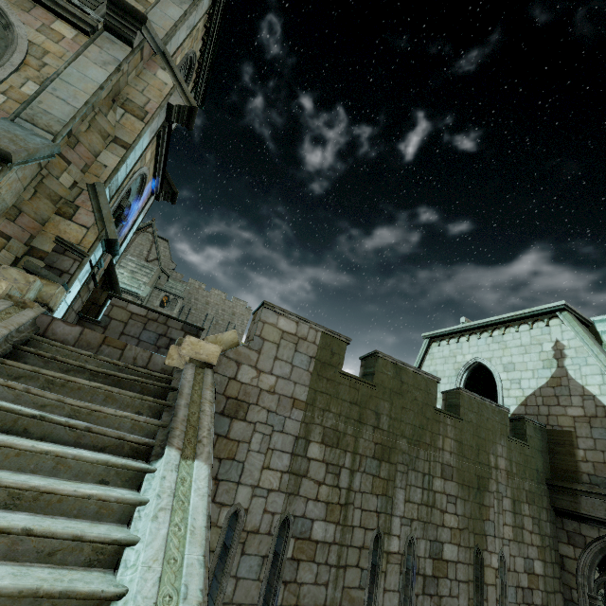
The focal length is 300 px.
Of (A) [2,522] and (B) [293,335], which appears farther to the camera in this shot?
(B) [293,335]

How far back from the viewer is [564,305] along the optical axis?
36.7 feet

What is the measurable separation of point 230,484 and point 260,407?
136 cm

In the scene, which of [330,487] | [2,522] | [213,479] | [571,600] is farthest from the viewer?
[571,600]

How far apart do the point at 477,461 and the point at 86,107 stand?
42.3 feet

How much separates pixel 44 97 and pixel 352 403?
913 centimetres

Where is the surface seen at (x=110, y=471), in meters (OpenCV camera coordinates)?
(-2.02, 1.76, 3.18)

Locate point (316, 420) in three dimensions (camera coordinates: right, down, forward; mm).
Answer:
(290, 2489, 6398)

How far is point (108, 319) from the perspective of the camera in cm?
812

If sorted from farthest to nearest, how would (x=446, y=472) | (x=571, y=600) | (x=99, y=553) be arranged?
(x=571, y=600) > (x=446, y=472) > (x=99, y=553)

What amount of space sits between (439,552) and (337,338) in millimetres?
5420

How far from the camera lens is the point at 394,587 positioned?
20.4 feet

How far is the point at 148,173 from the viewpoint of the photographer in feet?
32.3

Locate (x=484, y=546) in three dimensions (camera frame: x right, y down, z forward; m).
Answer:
(4.57, 6.14, 7.63)

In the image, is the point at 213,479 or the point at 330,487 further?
the point at 330,487

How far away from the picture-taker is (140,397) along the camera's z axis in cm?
425

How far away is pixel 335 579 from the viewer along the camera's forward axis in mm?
5691

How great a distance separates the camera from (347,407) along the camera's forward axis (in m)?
6.85

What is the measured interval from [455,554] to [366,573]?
8.81ft

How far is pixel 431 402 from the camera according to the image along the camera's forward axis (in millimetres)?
8141

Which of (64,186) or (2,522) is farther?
(64,186)

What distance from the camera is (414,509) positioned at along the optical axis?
6.95 m

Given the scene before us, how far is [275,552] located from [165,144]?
11.1 metres
